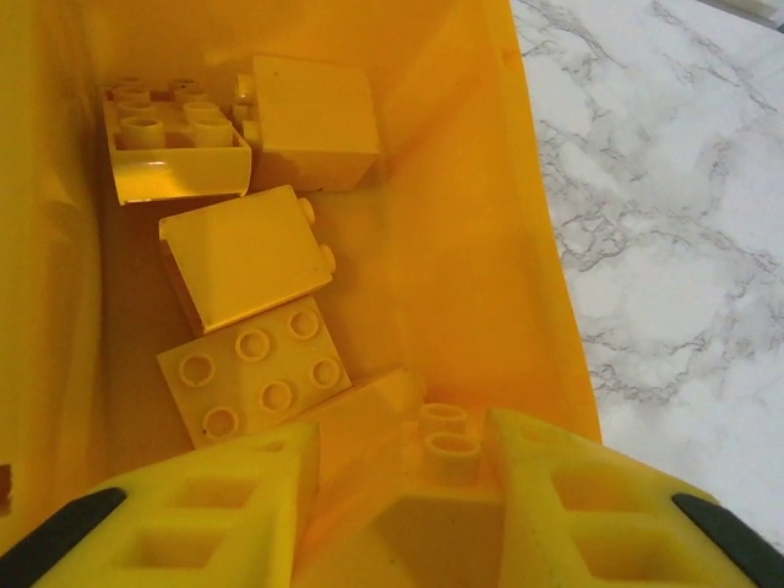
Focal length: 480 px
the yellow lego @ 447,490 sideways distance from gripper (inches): right: 0.3
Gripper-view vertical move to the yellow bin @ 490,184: up
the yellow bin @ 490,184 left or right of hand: right
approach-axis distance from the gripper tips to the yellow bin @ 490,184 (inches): 2.5
